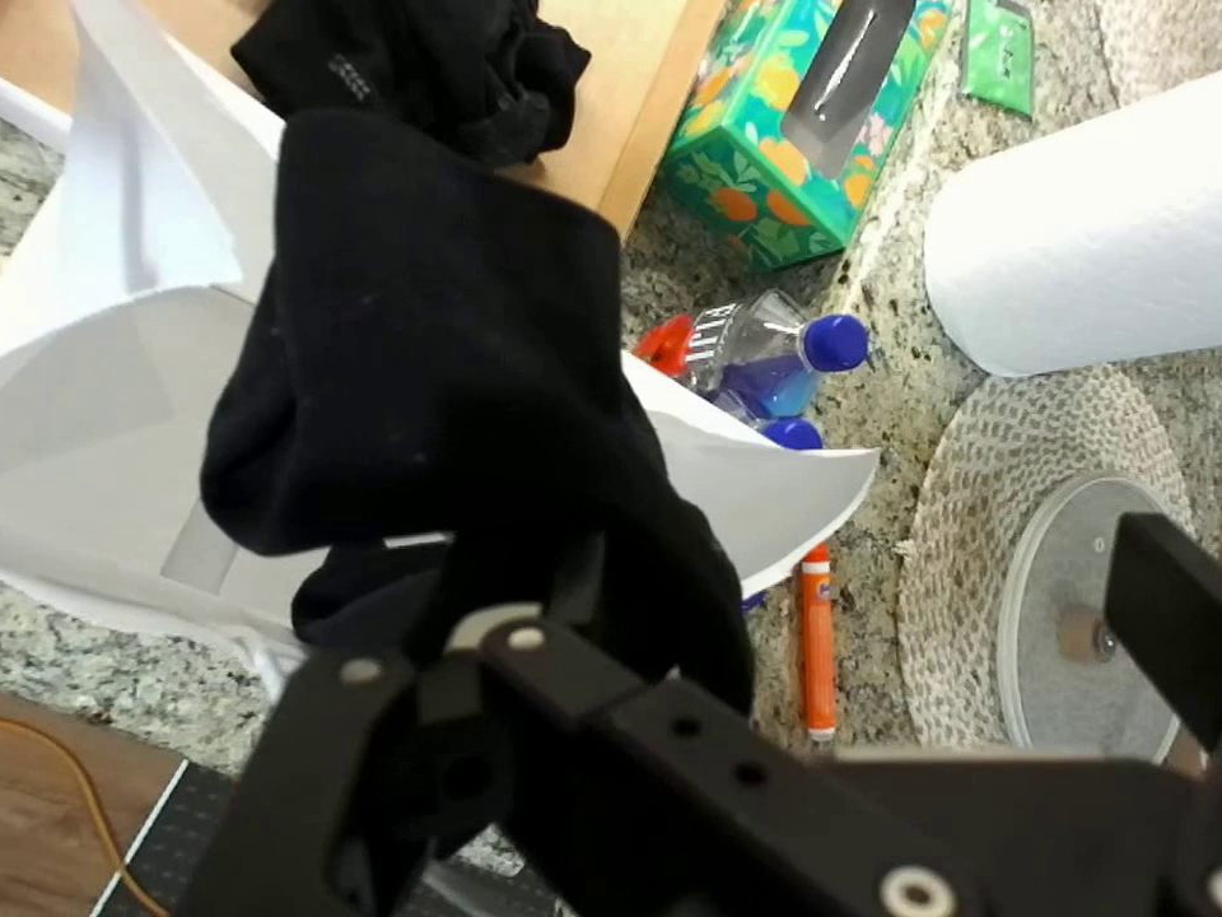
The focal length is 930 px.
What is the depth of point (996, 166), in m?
0.603
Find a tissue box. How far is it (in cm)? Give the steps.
Pixel: (815, 68)
Endpoints: (701, 65), (888, 149)
Apparent size = √((888 - 701)² + (149 - 65)²) = 205 px
True size ≈ 13.8 cm
Depth = focal length × true size / apparent size = 930 × 13.8 / 205 = 62.6 cm
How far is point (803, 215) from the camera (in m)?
0.604
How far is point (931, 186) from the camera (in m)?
0.631
